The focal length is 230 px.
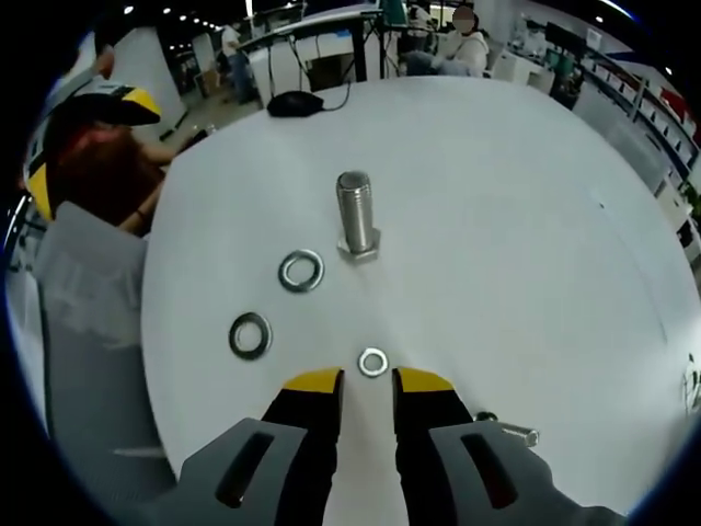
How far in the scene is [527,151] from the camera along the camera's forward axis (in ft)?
0.783

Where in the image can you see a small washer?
[374,362]

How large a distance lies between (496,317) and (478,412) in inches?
2.65

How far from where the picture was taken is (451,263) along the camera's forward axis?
16.4 cm

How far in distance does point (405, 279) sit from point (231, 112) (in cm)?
362.2

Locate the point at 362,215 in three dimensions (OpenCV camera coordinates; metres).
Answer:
(0.002, -0.030, 0.134)

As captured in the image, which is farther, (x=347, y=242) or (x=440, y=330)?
(x=347, y=242)

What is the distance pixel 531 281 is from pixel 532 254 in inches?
1.07

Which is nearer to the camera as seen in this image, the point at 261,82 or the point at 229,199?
the point at 229,199

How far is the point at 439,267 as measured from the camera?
6.42 inches

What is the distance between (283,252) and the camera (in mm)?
181

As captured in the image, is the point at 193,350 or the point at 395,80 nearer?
the point at 193,350

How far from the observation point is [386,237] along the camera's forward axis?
18.0 centimetres

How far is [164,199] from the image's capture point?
0.250 metres

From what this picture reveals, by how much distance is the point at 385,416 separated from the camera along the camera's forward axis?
118 millimetres

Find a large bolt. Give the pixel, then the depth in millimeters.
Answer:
[356, 216], 134 millimeters

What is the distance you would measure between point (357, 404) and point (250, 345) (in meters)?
0.084

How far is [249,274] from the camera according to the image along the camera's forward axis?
173 millimetres

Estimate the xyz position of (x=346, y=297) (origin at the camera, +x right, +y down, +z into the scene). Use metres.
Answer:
(-0.009, 0.021, 0.158)
